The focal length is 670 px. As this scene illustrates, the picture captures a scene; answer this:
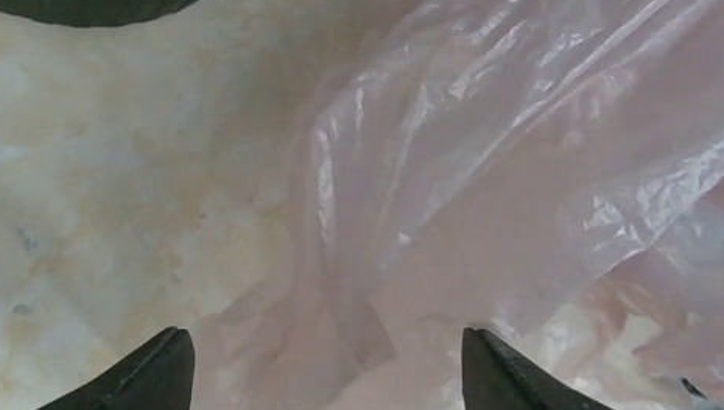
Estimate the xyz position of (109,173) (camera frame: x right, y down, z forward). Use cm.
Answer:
(-9.9, -1.2, 25.9)

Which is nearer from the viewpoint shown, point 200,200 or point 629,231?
point 629,231

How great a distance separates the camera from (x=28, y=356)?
0.779ft

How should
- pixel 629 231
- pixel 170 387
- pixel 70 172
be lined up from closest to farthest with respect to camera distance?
pixel 170 387 → pixel 629 231 → pixel 70 172

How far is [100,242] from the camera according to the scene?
0.255m

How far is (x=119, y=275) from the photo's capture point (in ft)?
0.843

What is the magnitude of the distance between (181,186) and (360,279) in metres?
0.105

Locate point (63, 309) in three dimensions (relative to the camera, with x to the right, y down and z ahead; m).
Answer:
(-0.113, 0.039, 0.245)

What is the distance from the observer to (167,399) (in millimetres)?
120

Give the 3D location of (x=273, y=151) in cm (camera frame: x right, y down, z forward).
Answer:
(-3.9, -2.2, 29.5)

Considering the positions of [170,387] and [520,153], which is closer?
[170,387]

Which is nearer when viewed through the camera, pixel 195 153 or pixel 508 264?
pixel 508 264

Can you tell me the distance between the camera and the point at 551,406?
0.100 m

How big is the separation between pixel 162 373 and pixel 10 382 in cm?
15.3

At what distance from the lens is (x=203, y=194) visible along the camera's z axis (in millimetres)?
277

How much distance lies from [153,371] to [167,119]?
0.178 metres

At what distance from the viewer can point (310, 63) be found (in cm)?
30.8

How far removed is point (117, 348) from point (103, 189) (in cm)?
6.2

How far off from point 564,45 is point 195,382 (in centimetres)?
18.5

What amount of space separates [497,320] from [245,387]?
0.395ft

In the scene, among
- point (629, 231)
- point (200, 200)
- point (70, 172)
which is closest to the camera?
point (629, 231)

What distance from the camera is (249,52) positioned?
0.965 feet

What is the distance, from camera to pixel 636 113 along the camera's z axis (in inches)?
7.75
